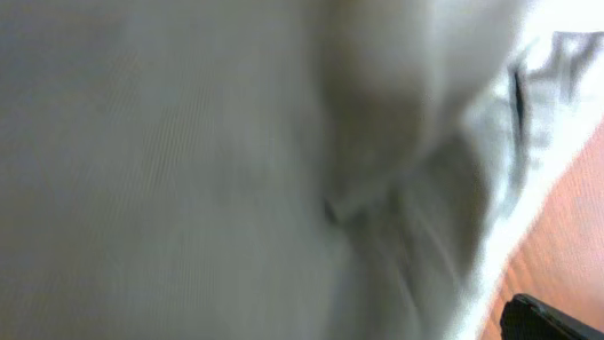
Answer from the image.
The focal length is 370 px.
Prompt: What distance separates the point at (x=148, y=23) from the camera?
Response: 3.8 in.

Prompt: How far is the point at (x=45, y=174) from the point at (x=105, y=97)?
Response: 0.9 in.

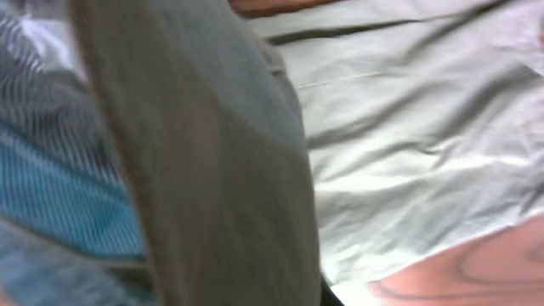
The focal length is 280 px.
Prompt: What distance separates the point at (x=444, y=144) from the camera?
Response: 11.7 in.

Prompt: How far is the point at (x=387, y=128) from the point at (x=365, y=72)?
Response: 2.5 in.

